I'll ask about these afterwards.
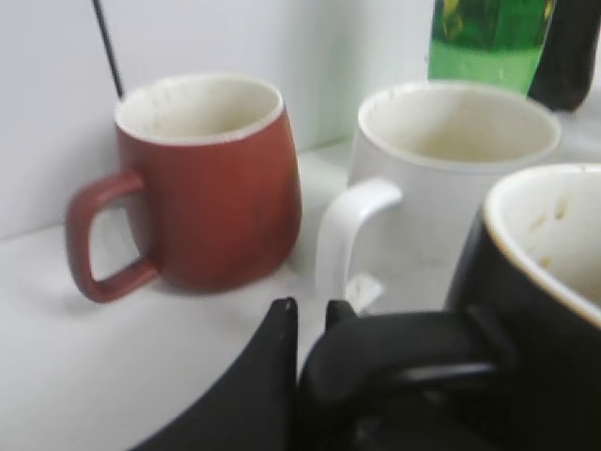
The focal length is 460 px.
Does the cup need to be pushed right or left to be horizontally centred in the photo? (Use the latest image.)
right
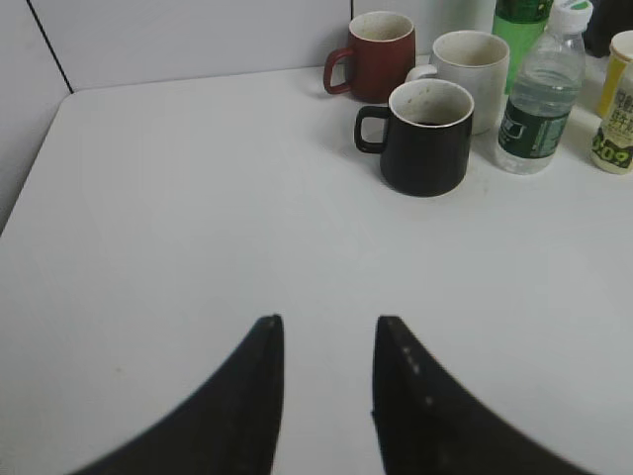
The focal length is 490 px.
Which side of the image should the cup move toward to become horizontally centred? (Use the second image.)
left
